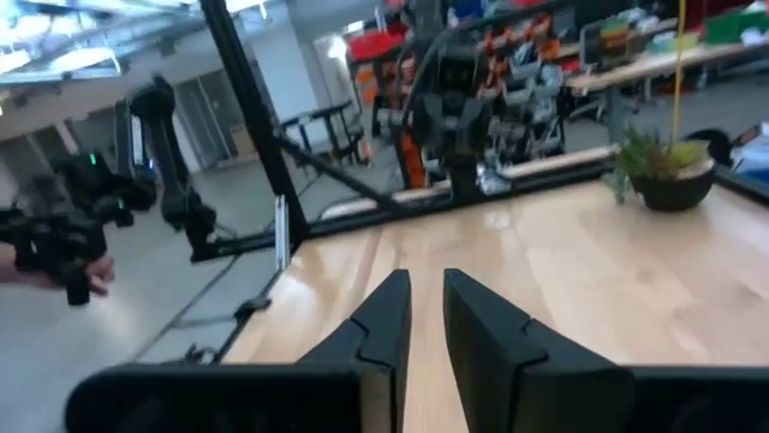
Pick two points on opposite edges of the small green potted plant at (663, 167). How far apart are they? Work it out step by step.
Real span ~ 9.5 cm
Opposite edges: (655, 210), (669, 142)
Span in the image = sqrt((669 - 655)**2 + (210 - 142)**2) = 69 px
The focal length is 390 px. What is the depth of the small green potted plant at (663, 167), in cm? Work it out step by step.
Distance from the camera = focal length * real span / span in the image = 390 * 9.5 / 69 = 53.7 cm
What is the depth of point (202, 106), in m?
4.974
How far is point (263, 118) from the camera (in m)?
0.739
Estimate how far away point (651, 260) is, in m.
0.457
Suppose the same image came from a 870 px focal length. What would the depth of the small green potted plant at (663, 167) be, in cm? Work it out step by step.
Distance from the camera = focal length * real span / span in the image = 870 * 9.5 / 69 = 119.8 cm
